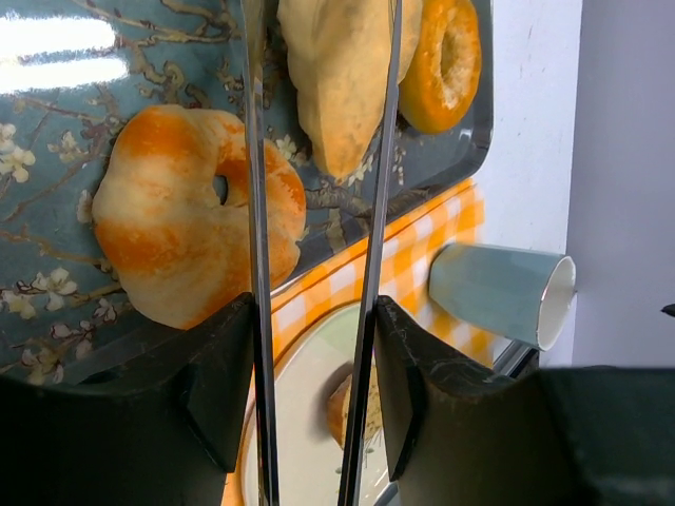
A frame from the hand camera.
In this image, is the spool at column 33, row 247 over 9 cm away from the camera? I'd need a view that shows the spool, and this one doesn't.
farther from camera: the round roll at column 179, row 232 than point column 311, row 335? no
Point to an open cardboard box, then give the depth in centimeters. I can't find the open cardboard box in this picture.
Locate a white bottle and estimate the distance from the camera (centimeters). I can't answer that: there isn't a white bottle in the photo.
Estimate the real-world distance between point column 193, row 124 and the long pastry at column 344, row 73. 8.7 cm
